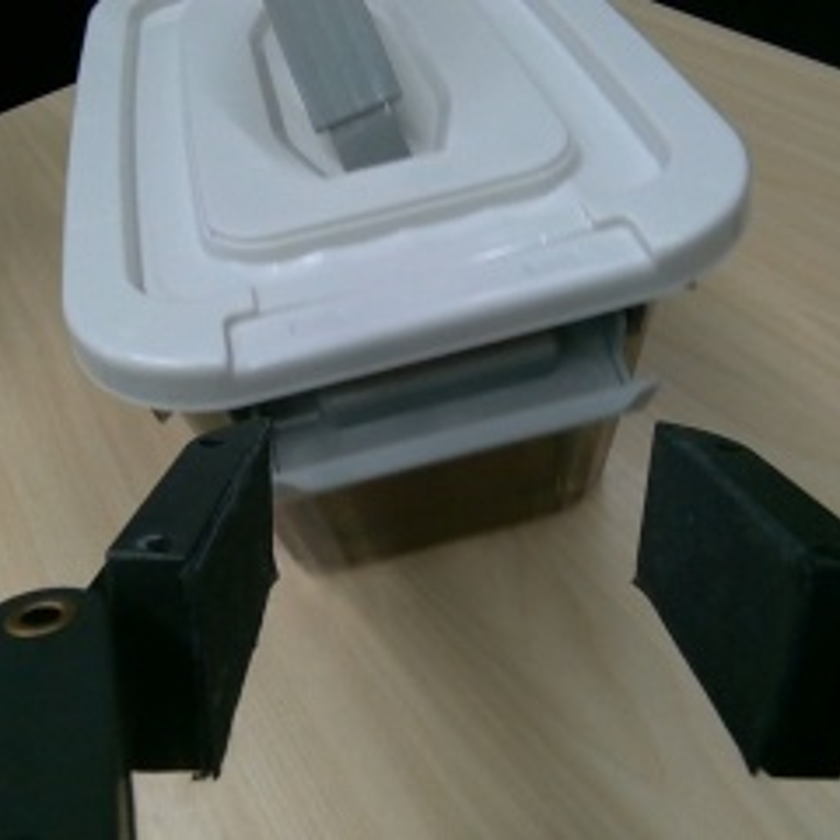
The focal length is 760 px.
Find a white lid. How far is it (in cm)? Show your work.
Pixel: (278, 274)
Edge pixels: (68, 204), (743, 204)
Size in the image = 743 - 68 = 675 px
Actual size: about 17.2 cm
Depth = focal length * actual size / size in the image = 760 * 17.2 / 675 = 19.4 cm
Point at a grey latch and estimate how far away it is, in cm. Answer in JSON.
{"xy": [330, 85], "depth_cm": 20.9}
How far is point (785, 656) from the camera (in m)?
0.071
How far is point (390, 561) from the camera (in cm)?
27.3
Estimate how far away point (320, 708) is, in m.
0.243
